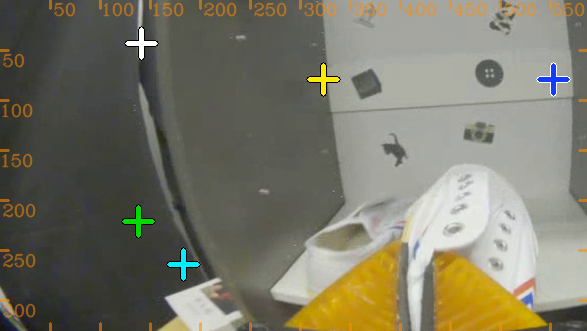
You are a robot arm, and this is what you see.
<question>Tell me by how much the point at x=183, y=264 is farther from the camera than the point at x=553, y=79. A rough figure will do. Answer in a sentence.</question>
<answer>The depth of the point at x=183, y=264 exceeds that of the point at x=553, y=79 by 79 cm.</answer>
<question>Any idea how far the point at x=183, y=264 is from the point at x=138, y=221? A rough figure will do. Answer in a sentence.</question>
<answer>Going straight from the point at x=183, y=264 to the point at x=138, y=221 covers 23 cm.</answer>
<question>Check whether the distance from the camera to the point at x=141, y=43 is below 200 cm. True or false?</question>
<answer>True</answer>
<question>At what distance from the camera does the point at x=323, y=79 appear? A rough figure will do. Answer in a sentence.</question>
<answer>The camera's distance to the point at x=323, y=79 comes out to 45 cm.</answer>
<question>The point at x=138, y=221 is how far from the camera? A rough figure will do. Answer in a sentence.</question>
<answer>Relative to the camera, the point at x=138, y=221 sits at a depth of 99 cm.</answer>
